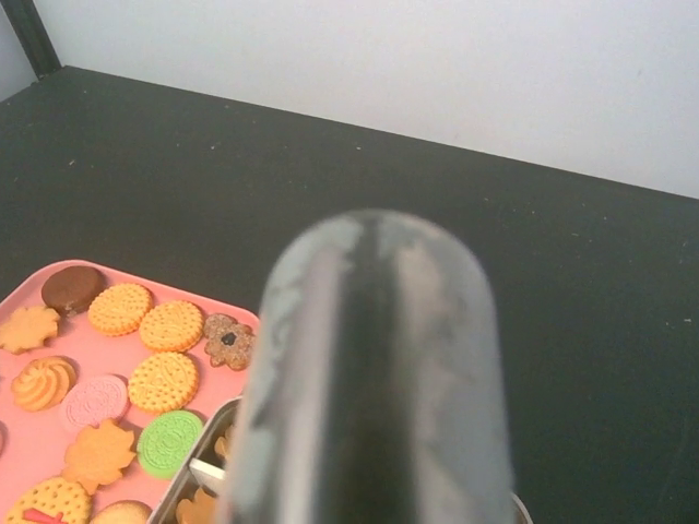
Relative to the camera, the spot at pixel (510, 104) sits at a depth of 20.5 in.
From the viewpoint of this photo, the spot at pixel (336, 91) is 23.2 in away.
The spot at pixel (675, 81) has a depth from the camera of 17.6 in.
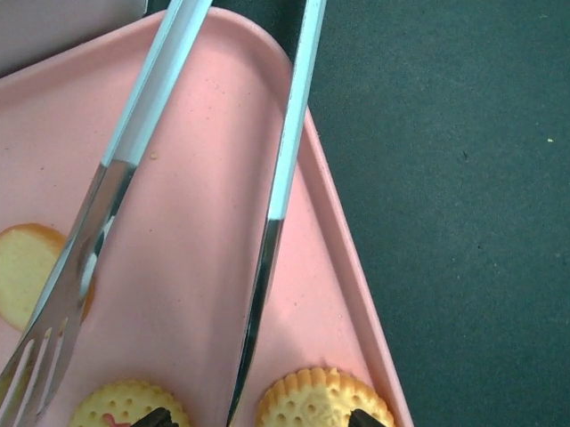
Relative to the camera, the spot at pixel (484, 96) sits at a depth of 5.1 in.
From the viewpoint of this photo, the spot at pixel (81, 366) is 5.5 in away.
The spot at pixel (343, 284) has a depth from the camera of 5.2 in.
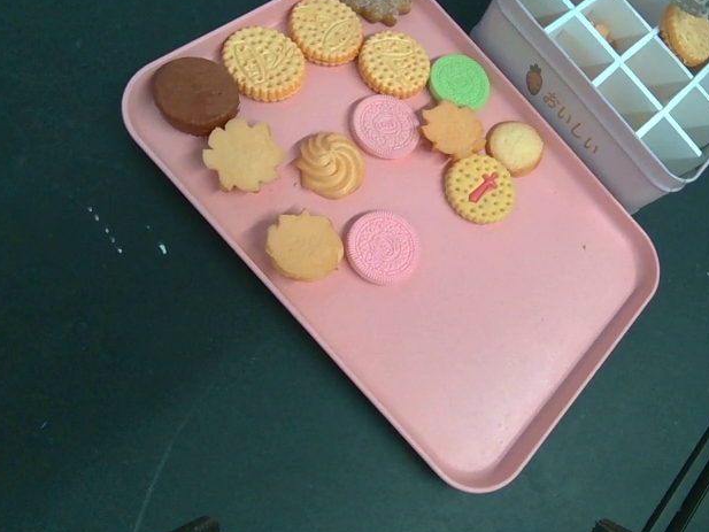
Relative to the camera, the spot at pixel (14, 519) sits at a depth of 9.1 in.
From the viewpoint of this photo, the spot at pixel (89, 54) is 11.7 in away.
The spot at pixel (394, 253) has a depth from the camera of 11.5 in.
